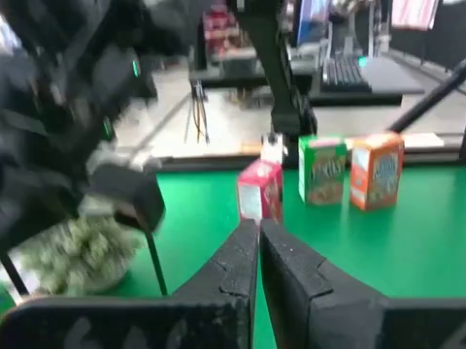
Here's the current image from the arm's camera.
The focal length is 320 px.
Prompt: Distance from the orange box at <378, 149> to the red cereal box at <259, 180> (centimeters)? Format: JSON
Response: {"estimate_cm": 21.0}

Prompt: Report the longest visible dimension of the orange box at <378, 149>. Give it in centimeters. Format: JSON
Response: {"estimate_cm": 12.8}

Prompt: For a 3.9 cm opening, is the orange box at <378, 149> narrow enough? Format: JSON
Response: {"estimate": false}

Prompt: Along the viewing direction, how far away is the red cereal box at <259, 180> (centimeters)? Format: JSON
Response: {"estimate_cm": 44.9}

